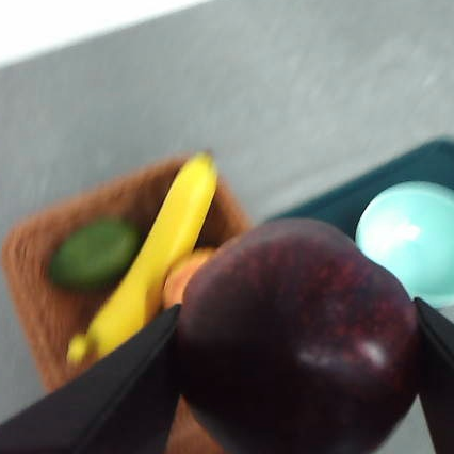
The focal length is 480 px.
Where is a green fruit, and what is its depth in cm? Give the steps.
Position in the image: (92, 259)
Opposite edges: (73, 233), (117, 278)
Apparent span = √((117 - 73)² + (278 - 233)²) = 63 px
True span ≈ 5.5 cm
Distance from the camera = focal length · true span / apparent span = 480 · 5.5 / 63 = 41.9 cm
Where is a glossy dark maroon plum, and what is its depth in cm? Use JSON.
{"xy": [297, 334], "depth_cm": 9.1}
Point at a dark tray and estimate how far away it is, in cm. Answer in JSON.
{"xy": [439, 161], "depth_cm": 57.0}
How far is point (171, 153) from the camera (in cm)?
55.3
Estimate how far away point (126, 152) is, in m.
0.55
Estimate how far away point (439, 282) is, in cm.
46.5
